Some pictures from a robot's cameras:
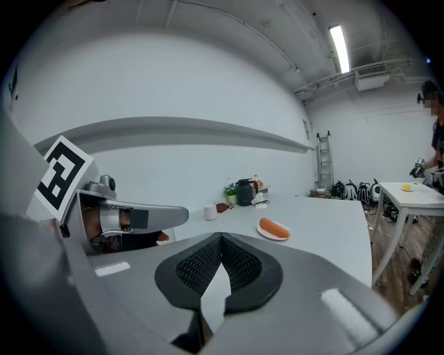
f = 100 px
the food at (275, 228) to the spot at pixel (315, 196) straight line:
2.4 meters
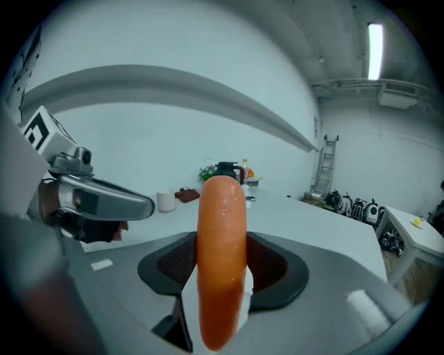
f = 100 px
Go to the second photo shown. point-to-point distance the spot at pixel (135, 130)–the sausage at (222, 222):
0.7 meters
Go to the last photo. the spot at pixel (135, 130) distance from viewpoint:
0.5 meters
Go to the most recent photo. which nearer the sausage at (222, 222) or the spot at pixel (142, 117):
the sausage at (222, 222)
